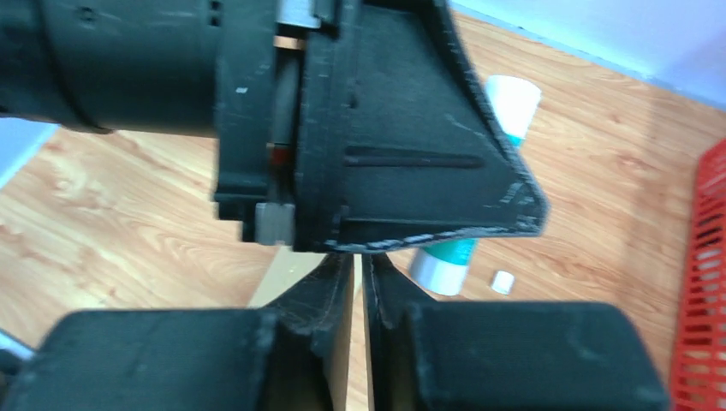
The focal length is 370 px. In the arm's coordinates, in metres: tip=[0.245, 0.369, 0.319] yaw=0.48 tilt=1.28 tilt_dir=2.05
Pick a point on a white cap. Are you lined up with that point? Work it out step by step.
White cap: pixel (513, 92)
Going straight down, the gripper lands at: (344, 247)
Gap right in the picture ≈ 0.052 m
Gap up in the picture ≈ 0.034 m
Picture right, in the arm's axes = (cos(yaw), sin(yaw)) = (cos(0.48), sin(0.48)) = (0.887, 0.462)
Picture up, in the arm's axes = (-sin(yaw), cos(yaw)) = (-0.462, 0.887)
Move = gap right × picture right + gap up × picture up = 0.052 × (0.887, 0.462) + 0.034 × (-0.462, 0.887) = (0.030, 0.054) m
Target = tip + move = (0.245, 0.369) + (0.030, 0.054) = (0.275, 0.423) m
Distance to move = √(0.030² + 0.054²) = 0.062 m
Lined up (within 0.02 m)? 0.062 ≥ 0.02, so no
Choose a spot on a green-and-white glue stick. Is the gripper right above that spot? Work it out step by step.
Green-and-white glue stick: pixel (439, 265)
Going straight down, the gripper lands at: (344, 247)
Gap right in the picture ≈ 0.033 m
Gap up in the picture ≈ -0.012 m
Picture right, in the arm's axes = (cos(yaw), sin(yaw)) = (cos(0.48), sin(0.48)) = (0.887, 0.462)
Picture up, in the arm's axes = (-sin(yaw), cos(yaw)) = (-0.462, 0.887)
Move = gap right × picture right + gap up × picture up = 0.033 × (0.887, 0.462) + (-0.012) × (-0.462, 0.887) = (0.035, 0.005) m
Target = tip + move = (0.245, 0.369) + (0.035, 0.005) = (0.280, 0.374) m
Distance to move = √(0.035² + 0.005²) = 0.035 m
Lined up (within 0.02 m)? 0.035 ≥ 0.02, so no
